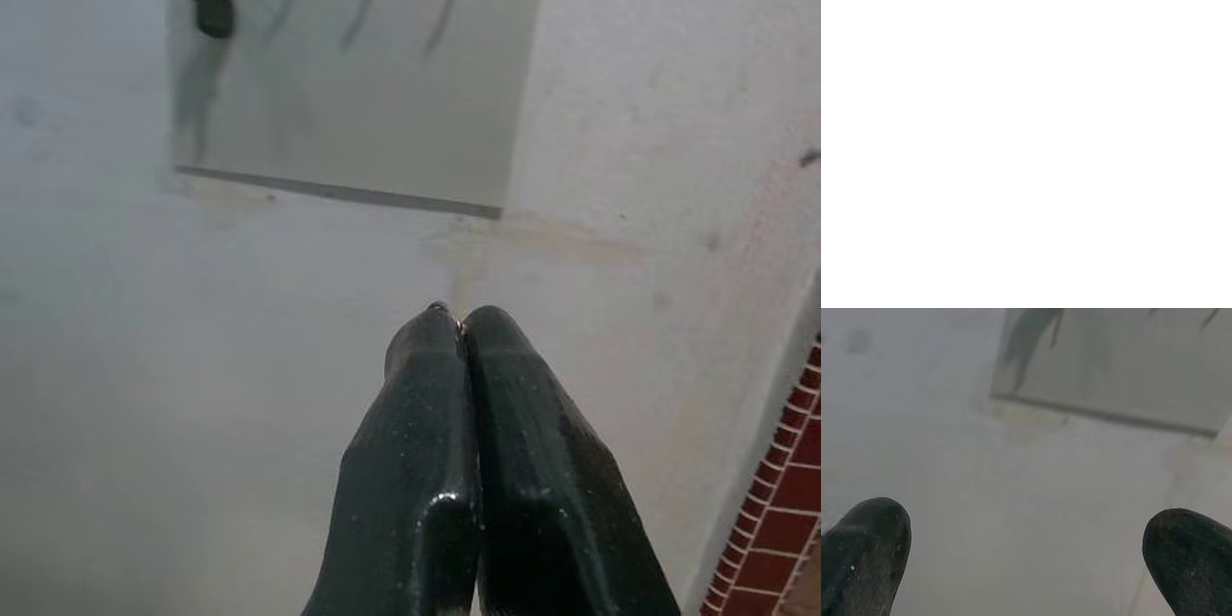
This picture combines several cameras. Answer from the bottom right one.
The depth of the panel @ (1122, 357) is 43cm.
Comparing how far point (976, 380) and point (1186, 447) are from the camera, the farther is point (1186, 447).
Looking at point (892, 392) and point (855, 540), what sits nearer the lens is point (855, 540).
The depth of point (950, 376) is 42cm.
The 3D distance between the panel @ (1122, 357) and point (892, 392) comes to 25cm.
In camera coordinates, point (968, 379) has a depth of 43cm.
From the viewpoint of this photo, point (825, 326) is 39cm away.
